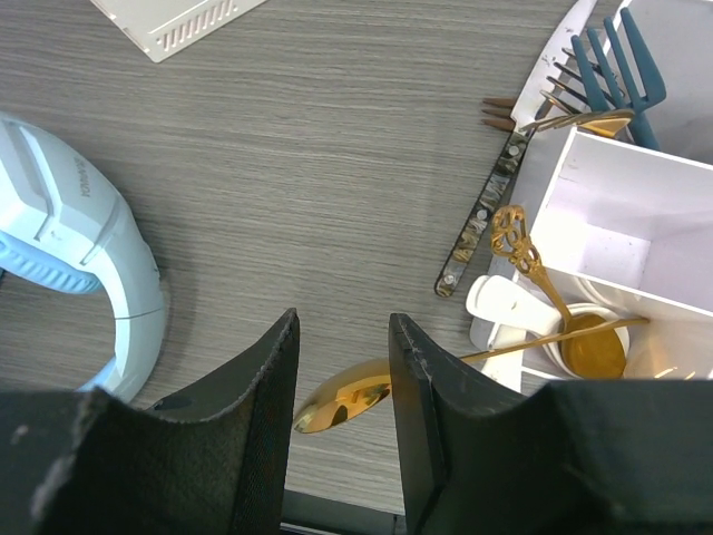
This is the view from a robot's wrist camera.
[request] I'd like the distance from the camera to the ornate gold spoon at (x=537, y=272).
a: 15.2 inches
b: 7.3 inches
[reply] b
[request] Does the white ceramic spoon at (x=504, y=303) fall at a range of less than 20 inches from the camera?
a: Yes
b: No
[reply] a
[request] Give me the direct distance from the white ceramic spoon at (x=504, y=303) to the ornate gold spoon at (x=537, y=272).
a: 1.8 inches
b: 0.8 inches
[reply] b
[request] Which of the patterned-handle knife at (x=479, y=223) and the spot at (x=541, y=336) is at the greater distance from the camera?
a: the patterned-handle knife at (x=479, y=223)
b: the spot at (x=541, y=336)
[reply] a
